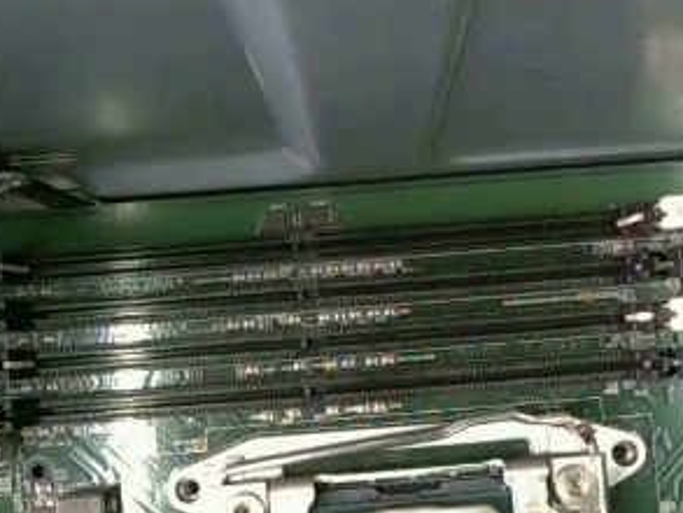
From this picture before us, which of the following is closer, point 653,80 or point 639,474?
point 653,80

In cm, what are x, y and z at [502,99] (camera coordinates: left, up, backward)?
(-2.6, 2.5, -14.8)

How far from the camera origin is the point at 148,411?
7.85 inches

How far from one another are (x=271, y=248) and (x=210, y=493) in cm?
5.4

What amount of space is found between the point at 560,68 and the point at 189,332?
0.103m

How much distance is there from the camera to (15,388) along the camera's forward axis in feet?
0.642

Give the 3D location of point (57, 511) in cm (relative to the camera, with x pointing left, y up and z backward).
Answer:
(5.9, -5.3, -19.3)

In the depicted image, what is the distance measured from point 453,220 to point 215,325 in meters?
0.056

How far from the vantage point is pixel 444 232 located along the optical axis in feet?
0.654

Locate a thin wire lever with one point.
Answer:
[430, 434]

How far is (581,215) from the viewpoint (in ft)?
0.648

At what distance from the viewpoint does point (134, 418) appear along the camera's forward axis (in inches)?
7.85

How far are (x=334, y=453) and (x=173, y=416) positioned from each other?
36 millimetres

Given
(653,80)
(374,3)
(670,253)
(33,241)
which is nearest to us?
(374,3)

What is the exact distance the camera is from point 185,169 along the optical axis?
0.648ft

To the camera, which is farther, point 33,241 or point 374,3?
point 33,241

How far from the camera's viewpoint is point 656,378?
19.3 centimetres

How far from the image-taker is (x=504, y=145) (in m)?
0.184
